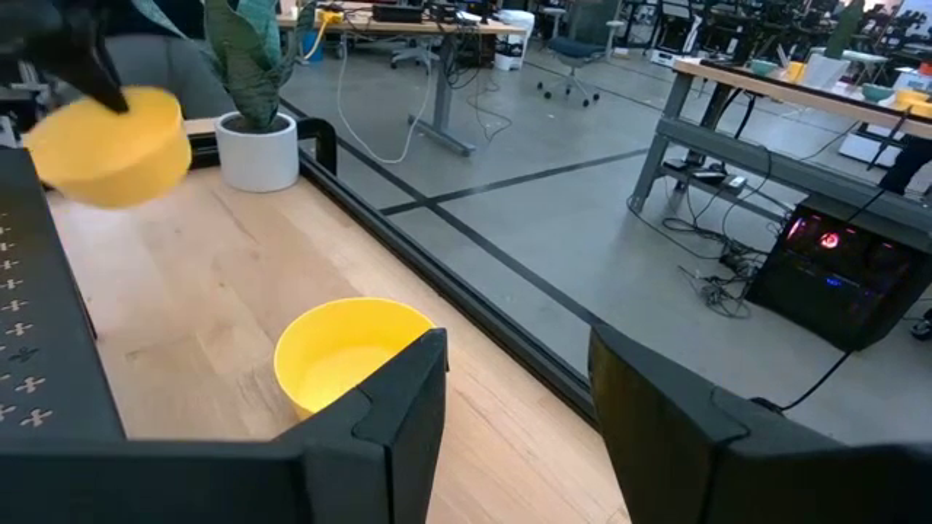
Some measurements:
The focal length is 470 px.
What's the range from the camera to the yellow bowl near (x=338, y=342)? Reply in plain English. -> The yellow bowl near (x=338, y=342) has a depth from the camera of 15.0 inches.
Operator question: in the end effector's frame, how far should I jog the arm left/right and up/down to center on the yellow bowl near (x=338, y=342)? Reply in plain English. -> The sideways and vertical offset from the gripper's axis to the yellow bowl near (x=338, y=342) is 4.6 inches to the left and 5.3 inches down.
